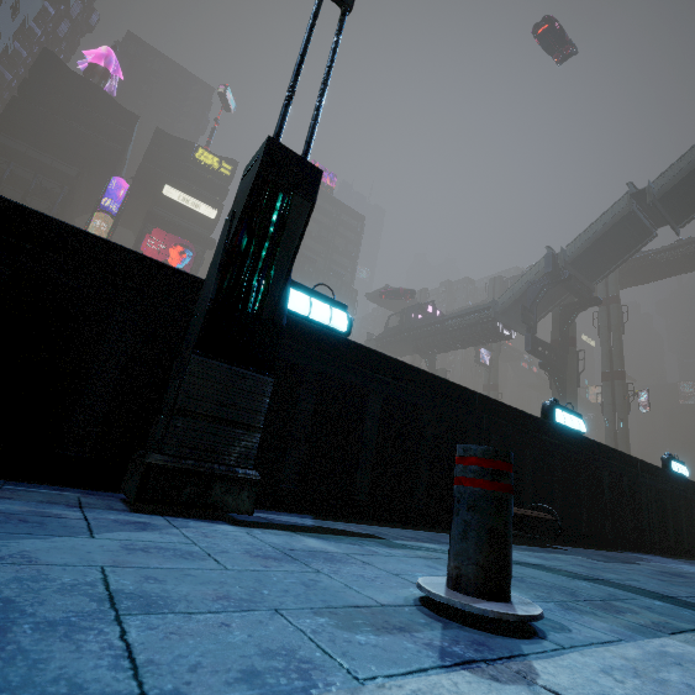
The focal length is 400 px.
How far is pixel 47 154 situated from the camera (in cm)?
4953

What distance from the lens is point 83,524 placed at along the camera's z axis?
6.12ft

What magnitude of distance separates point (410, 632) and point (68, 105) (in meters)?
68.8

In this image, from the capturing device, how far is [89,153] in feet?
167

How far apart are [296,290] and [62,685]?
4.06 m

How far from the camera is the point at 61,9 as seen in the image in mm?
77500

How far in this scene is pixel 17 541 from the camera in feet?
4.66

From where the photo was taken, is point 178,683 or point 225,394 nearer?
point 178,683

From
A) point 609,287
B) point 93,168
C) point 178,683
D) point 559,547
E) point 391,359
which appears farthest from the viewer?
point 93,168

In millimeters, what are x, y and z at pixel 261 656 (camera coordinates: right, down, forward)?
(-186, 666, 880)

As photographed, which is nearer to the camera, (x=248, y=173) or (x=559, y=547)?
(x=248, y=173)

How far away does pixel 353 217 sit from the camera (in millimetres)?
77095

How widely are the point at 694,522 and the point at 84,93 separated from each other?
234ft

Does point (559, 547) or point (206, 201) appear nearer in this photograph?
point (559, 547)

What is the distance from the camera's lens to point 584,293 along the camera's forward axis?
113 feet

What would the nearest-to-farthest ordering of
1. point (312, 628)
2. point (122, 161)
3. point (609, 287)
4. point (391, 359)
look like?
point (312, 628)
point (391, 359)
point (609, 287)
point (122, 161)

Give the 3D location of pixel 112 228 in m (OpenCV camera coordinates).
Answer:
(-30.42, -15.52, 51.64)

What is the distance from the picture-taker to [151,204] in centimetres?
5606

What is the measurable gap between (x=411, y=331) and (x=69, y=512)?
44937mm

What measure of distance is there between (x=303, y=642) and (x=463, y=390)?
5.30 meters

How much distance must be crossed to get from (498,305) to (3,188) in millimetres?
57071

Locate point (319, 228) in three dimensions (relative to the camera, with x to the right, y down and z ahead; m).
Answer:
(-5.09, -21.66, 71.24)

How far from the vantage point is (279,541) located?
2.29 m
